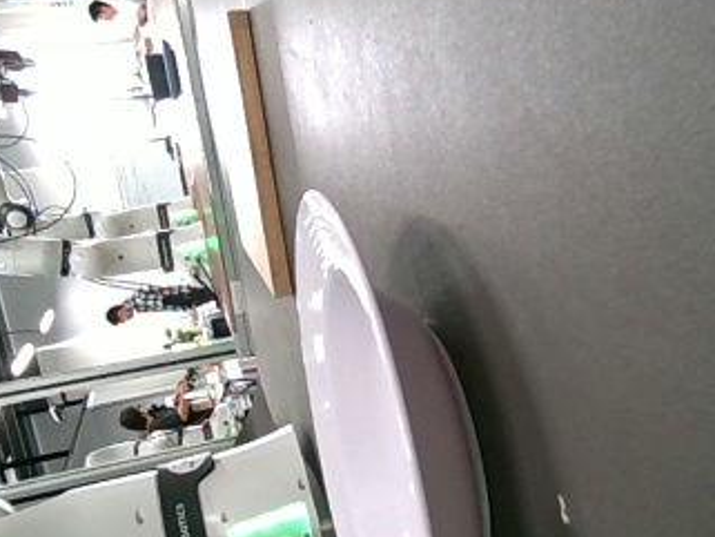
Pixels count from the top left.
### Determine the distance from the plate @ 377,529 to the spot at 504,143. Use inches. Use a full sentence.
The segment joining the plate @ 377,529 and the spot at 504,143 has a length of 8.8 inches.

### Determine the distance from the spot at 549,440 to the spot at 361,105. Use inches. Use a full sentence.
The segment joining the spot at 549,440 and the spot at 361,105 has a length of 7.7 inches.

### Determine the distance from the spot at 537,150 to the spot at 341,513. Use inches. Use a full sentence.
The segment joining the spot at 537,150 and the spot at 341,513 has a length of 10.3 inches.

